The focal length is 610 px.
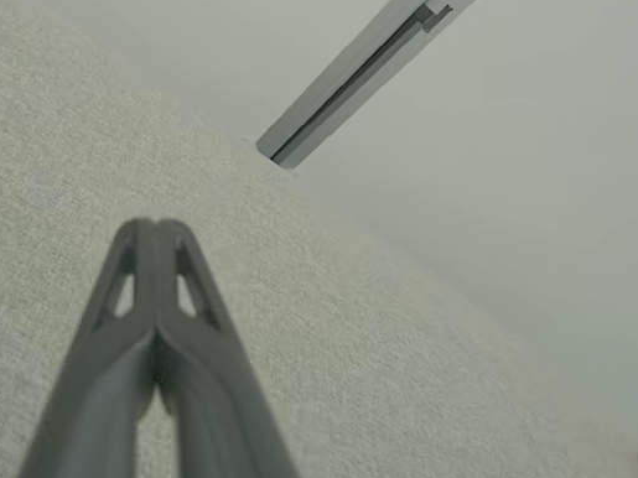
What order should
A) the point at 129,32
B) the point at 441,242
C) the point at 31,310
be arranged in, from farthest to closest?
the point at 441,242 > the point at 129,32 > the point at 31,310

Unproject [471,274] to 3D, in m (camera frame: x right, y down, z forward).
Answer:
(0.211, 0.047, 0.947)

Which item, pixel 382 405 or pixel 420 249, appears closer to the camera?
pixel 382 405

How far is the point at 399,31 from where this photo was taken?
73.7 cm

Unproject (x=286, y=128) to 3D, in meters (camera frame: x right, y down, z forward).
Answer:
(-0.041, -0.147, 0.802)

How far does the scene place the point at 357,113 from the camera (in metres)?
0.79

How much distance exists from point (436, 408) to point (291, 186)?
0.614ft

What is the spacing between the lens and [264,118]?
0.79 m

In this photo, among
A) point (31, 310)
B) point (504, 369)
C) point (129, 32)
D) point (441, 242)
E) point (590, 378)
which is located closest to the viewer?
point (31, 310)

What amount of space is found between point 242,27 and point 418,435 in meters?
0.53

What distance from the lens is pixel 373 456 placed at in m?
0.32

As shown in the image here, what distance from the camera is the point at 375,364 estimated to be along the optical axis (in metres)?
0.37

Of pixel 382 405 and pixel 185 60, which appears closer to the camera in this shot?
pixel 382 405

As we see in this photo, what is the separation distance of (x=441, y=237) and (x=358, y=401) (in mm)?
598

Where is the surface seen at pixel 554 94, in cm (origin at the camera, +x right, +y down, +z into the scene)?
(27.0, -17.2, 78.1)

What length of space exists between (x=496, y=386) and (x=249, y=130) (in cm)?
45.2

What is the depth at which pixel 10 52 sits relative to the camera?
324mm

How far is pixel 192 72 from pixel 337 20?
18.6 cm

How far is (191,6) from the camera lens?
694 mm

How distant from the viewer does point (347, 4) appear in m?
0.70

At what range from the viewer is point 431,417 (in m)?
0.38

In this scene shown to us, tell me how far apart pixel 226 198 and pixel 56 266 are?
158 millimetres

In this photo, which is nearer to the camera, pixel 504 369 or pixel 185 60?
pixel 504 369
